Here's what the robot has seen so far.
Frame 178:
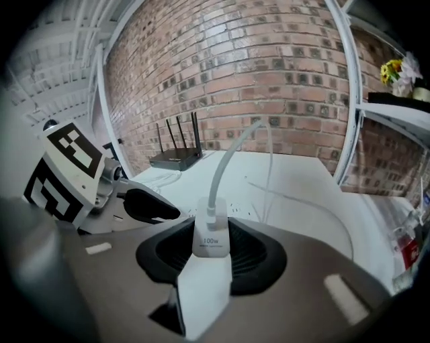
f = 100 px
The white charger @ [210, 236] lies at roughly 0.086 meters from the camera.
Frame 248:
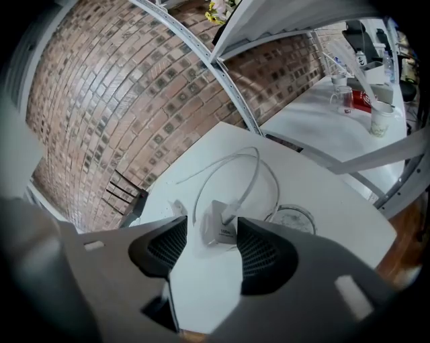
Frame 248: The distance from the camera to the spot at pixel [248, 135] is 0.237 meters.
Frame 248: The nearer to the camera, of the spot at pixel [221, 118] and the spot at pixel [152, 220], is the spot at pixel [152, 220].
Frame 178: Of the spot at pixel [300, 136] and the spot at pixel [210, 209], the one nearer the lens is the spot at pixel [210, 209].
